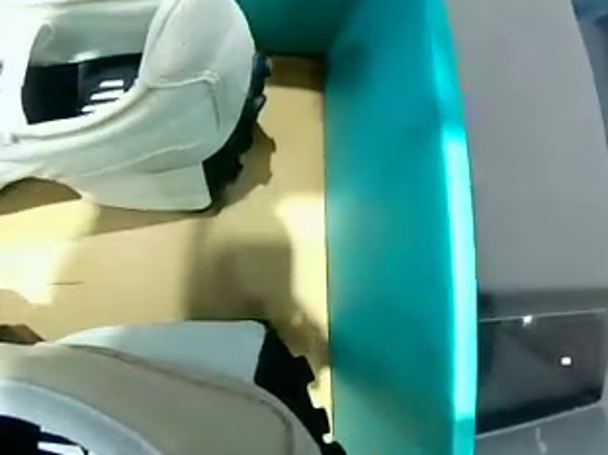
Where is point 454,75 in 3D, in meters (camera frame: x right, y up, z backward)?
(0.045, 0.050, -0.119)

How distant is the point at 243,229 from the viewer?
0.771 feet

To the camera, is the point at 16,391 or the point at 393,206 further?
the point at 393,206

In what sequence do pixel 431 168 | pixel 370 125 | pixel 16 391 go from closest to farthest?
1. pixel 16 391
2. pixel 431 168
3. pixel 370 125

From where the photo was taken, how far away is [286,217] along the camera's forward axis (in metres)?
0.24

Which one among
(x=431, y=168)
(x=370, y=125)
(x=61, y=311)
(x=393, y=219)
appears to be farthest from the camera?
(x=61, y=311)

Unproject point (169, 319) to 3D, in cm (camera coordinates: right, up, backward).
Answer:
(-7.6, -4.8, -21.9)

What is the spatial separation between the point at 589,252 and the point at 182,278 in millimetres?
319

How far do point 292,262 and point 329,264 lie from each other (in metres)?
0.02

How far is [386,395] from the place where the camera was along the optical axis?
0.15 m

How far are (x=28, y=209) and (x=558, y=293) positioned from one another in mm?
381

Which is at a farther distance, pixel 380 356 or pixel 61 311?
pixel 61 311

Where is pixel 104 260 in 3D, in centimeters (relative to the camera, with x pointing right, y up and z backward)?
(-11.4, -1.4, -21.7)

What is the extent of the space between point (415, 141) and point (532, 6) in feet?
1.08

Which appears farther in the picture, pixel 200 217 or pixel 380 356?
pixel 200 217

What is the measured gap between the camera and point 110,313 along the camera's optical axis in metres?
0.21

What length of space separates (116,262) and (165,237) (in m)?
0.03

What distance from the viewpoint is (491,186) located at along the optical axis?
11.01 inches

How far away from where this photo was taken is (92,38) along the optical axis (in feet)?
0.56

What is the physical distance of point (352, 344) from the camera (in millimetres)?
192

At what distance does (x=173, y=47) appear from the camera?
118mm

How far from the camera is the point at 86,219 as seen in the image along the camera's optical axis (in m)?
0.22

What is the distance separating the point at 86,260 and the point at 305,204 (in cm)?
13.2
